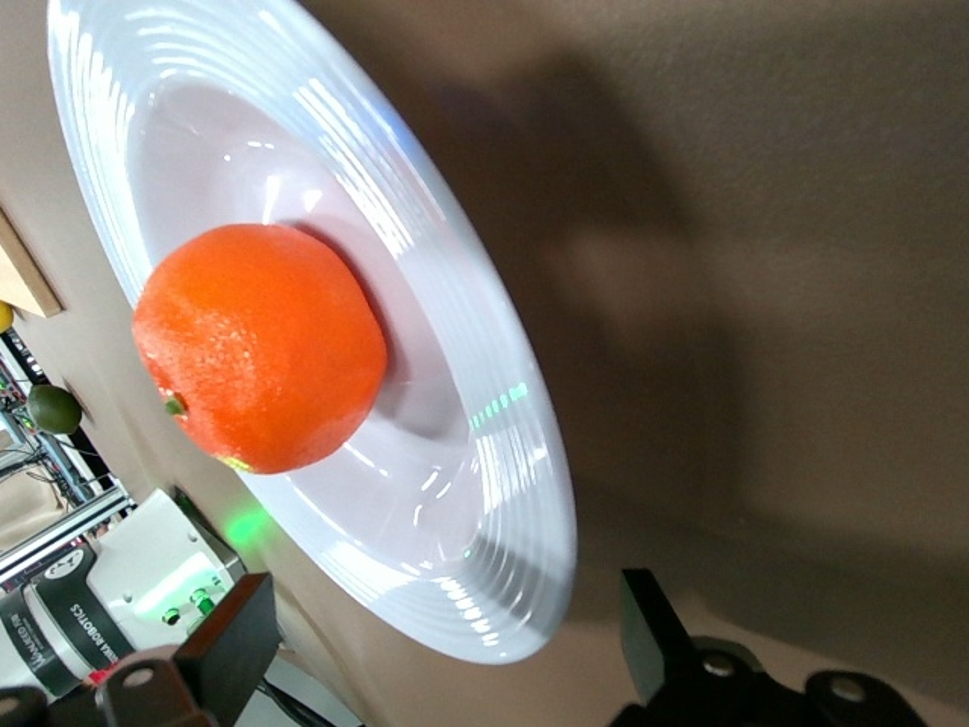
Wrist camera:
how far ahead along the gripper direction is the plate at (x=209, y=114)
about 0.5 cm
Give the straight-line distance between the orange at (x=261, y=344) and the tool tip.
about 8.2 cm
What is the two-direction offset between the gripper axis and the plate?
6.3 cm left, 12.7 cm up
